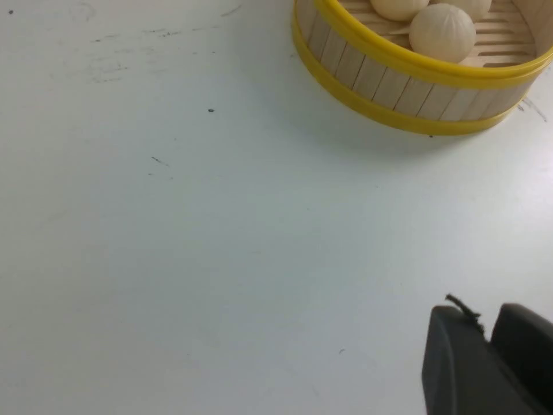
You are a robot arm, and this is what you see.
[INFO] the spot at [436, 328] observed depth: 4.3 inches
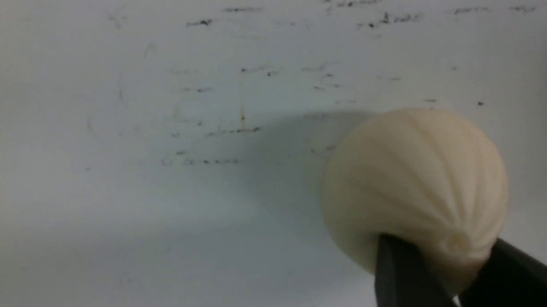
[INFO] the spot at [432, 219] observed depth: 3.8 inches
